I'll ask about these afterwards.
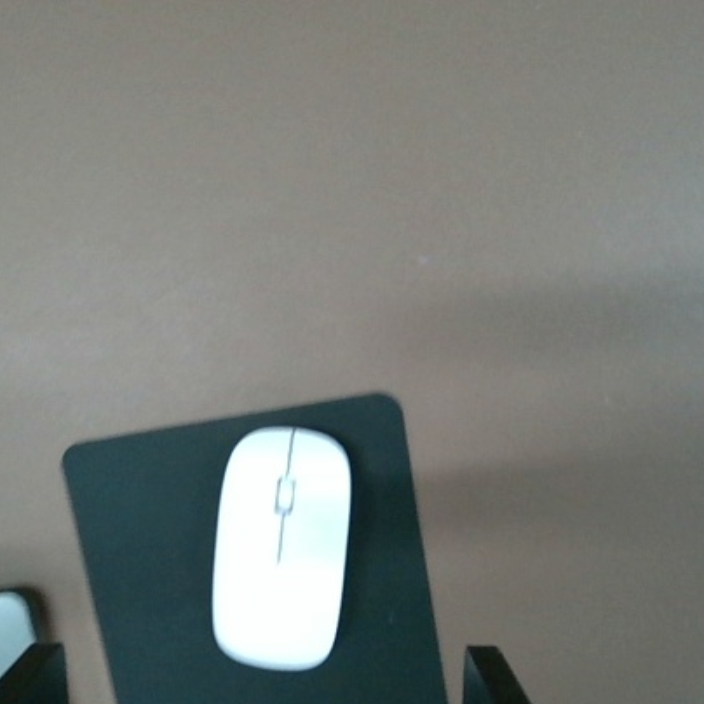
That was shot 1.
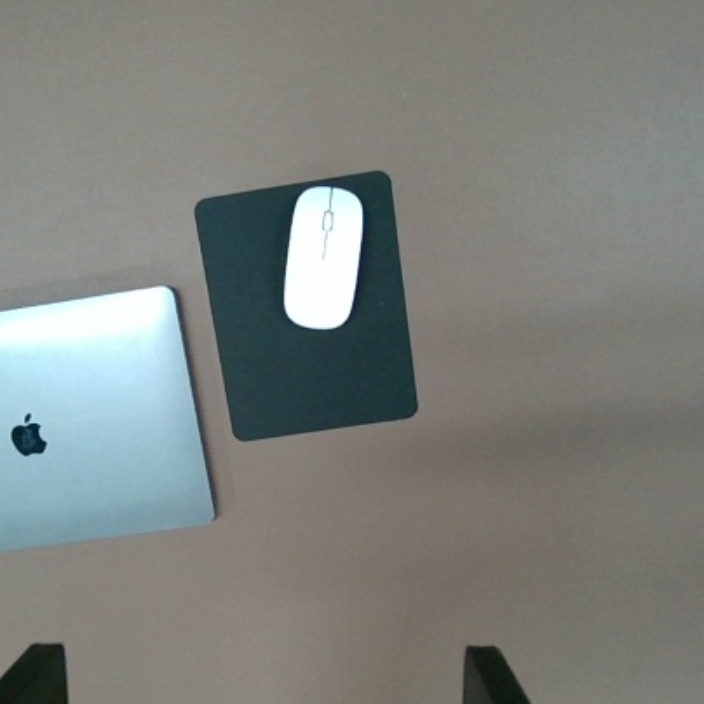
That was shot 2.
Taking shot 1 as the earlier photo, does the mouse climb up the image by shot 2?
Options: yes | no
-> yes
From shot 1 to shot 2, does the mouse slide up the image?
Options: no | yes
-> yes
